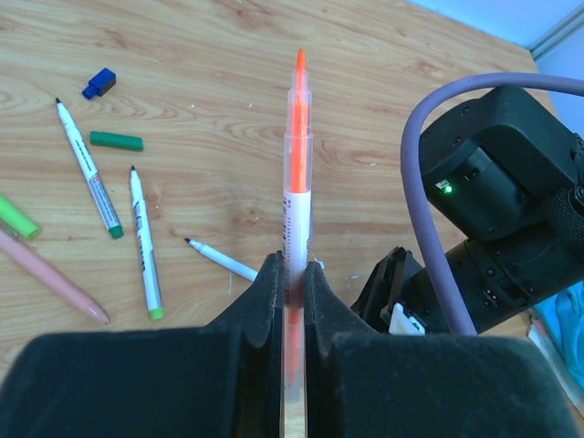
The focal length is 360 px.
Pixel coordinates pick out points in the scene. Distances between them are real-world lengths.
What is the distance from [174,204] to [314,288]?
24.4 centimetres

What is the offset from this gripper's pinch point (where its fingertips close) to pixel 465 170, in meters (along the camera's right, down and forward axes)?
(0.085, -0.045, 0.028)

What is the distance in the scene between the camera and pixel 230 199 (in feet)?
1.130

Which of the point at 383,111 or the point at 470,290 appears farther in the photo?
the point at 383,111

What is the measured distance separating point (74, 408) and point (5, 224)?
295 mm

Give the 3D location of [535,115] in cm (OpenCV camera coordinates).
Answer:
(11.7, -5.3, 17.3)

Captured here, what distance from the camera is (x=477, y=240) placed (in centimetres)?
20.2

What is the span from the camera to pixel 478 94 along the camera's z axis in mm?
618

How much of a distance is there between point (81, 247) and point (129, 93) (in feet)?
0.515

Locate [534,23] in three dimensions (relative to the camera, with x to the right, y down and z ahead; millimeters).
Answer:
(511, -430, 760)

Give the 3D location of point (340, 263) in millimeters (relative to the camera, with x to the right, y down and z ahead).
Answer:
(45, 43, 372)

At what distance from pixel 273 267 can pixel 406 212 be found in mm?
345

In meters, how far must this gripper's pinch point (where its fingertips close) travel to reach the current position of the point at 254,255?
0.189

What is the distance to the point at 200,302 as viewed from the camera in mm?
298

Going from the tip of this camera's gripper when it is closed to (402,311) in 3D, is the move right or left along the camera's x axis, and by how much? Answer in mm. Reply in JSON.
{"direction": "right", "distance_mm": 67}

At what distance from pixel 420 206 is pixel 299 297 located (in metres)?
0.069

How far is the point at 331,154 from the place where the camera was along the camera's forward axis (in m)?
0.421

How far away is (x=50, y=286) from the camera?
0.826 feet

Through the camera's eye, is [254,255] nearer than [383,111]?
Yes

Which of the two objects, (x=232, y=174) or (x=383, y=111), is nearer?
(x=232, y=174)

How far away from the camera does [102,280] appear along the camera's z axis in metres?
0.273

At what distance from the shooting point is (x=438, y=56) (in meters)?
0.613

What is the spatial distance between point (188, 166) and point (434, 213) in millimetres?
311

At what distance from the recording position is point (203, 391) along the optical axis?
0.102 ft

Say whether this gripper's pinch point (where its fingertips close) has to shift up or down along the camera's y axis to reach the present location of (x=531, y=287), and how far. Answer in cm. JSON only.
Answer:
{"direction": "down", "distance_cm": 1.9}

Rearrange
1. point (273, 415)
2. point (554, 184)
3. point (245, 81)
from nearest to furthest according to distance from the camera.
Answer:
1. point (273, 415)
2. point (554, 184)
3. point (245, 81)

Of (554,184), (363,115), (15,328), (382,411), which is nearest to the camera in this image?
(382,411)
